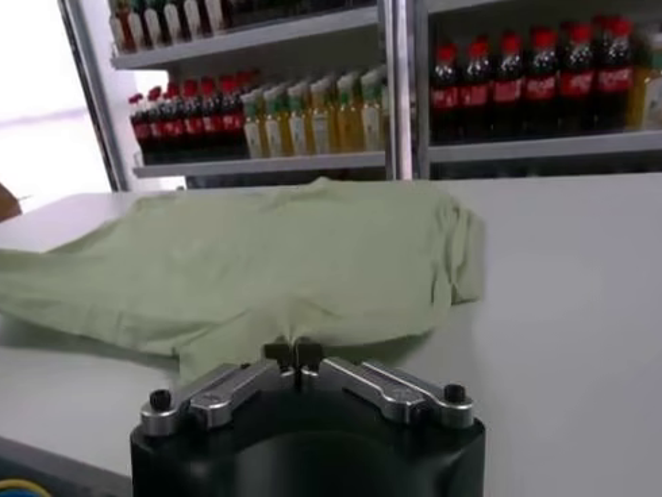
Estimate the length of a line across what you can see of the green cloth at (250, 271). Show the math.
Real size ≈ 51.6 cm
Opposite edges: (18, 317), (482, 227)
Size in the image = √((482 − 18)² + (317 − 227)²) = 473 px
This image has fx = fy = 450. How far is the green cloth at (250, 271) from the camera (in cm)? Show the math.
Depth = focal length × real size / size in the image = 450 × 51.6 / 473 = 49.1 cm
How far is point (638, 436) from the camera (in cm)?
25.3
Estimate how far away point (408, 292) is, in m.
0.415
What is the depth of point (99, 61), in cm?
221.2
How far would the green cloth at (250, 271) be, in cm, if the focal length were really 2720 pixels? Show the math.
Depth = focal length × real size / size in the image = 2720 × 51.6 / 473 = 296.7 cm
